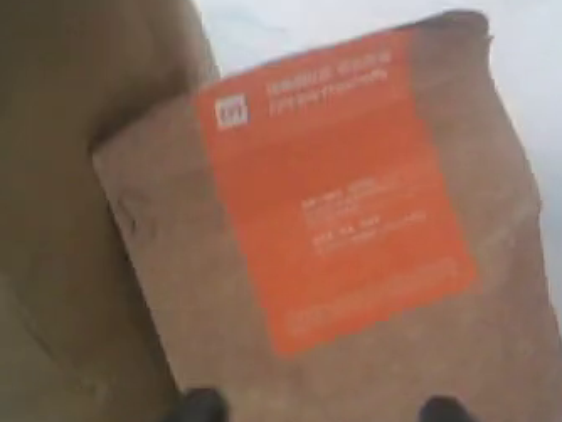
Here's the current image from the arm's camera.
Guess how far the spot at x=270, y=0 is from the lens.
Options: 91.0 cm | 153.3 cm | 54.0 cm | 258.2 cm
54.0 cm
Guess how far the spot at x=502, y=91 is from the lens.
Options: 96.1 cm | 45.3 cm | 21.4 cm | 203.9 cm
45.3 cm
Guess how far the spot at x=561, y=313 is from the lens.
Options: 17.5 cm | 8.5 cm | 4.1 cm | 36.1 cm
36.1 cm
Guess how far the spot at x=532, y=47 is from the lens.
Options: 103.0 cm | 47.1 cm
47.1 cm
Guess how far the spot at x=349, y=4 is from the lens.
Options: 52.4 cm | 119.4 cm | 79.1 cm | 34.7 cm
52.4 cm
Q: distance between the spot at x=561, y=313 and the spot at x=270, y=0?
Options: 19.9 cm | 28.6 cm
28.6 cm
